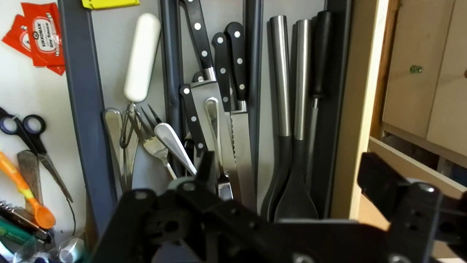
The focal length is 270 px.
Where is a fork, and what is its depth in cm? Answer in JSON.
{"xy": [154, 147], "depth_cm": 38.4}
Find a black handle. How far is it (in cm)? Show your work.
Position in the image: (234, 31)
Edge pixels: (232, 22), (246, 100)
Size in the image = √((246 − 232)² + (100 − 22)²) = 79 px
Actual size ≈ 10.1 cm
Distance = focal length × actual size / size in the image = 270 × 10.1 / 79 = 34.5 cm
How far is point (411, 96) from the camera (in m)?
0.956
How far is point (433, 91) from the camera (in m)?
0.850
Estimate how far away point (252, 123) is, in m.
0.386
